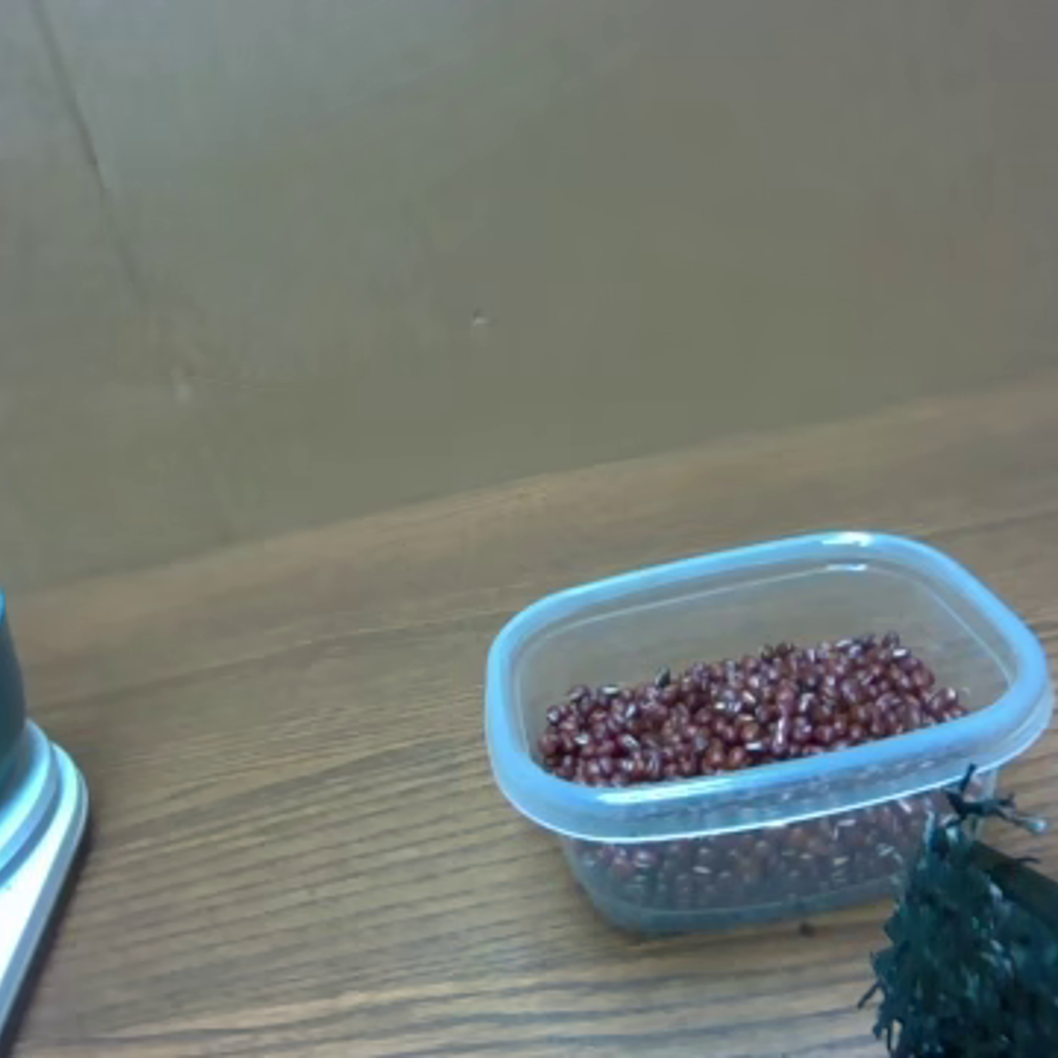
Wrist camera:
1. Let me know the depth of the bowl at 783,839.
The bowl at 783,839 sits about 261 millimetres away.
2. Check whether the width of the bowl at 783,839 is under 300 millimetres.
yes
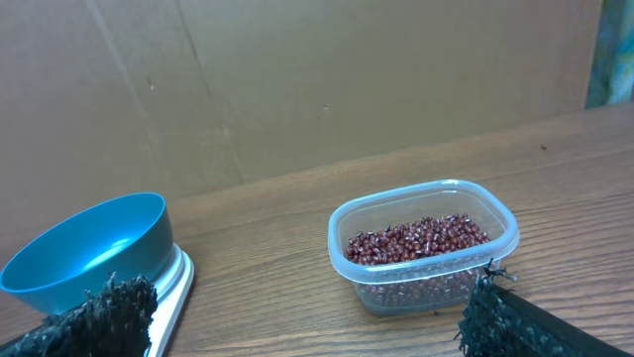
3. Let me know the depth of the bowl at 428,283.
The bowl at 428,283 sits about 261 millimetres away.
